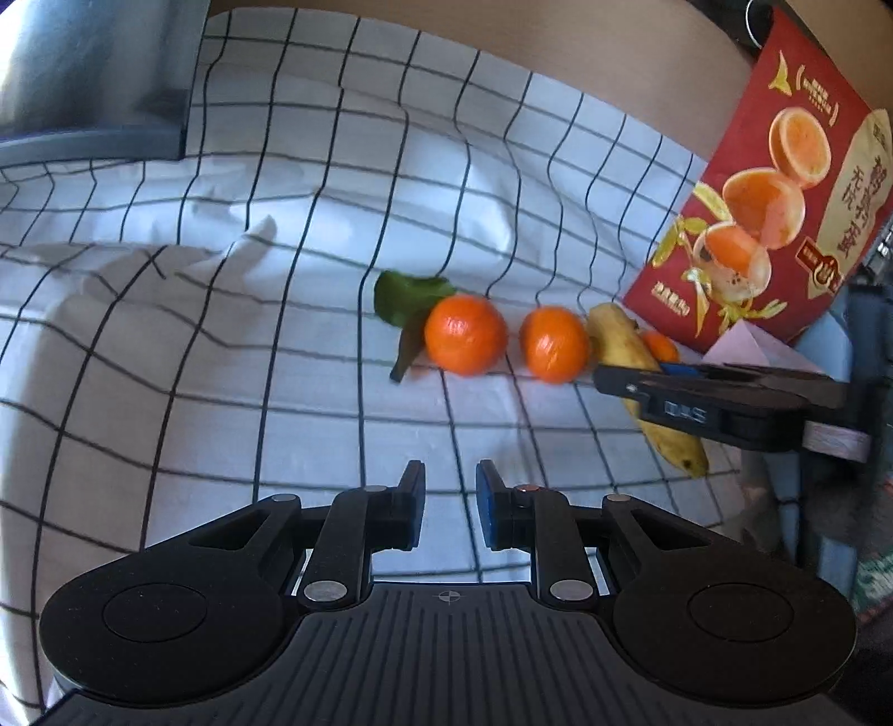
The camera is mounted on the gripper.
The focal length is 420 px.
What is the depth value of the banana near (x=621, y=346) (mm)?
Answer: 258
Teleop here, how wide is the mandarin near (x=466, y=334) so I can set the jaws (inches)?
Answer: 1.7
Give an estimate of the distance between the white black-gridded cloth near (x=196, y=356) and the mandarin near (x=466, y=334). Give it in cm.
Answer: 14.0
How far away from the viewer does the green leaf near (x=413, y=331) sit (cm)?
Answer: 22.8
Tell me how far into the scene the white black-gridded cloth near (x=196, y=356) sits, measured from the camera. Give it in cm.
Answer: 18.3
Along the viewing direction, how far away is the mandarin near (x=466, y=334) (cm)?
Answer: 21.6
